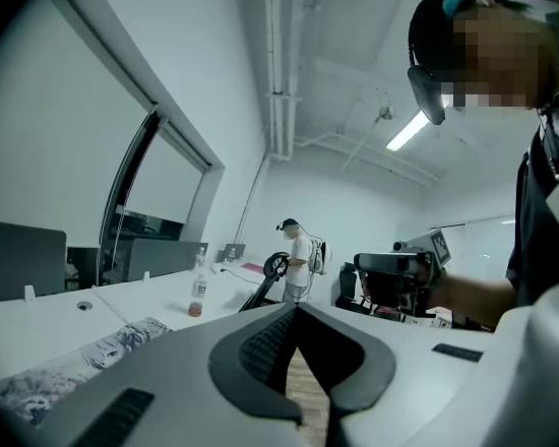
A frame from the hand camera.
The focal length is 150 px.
Point to the bottle.
(200, 298)

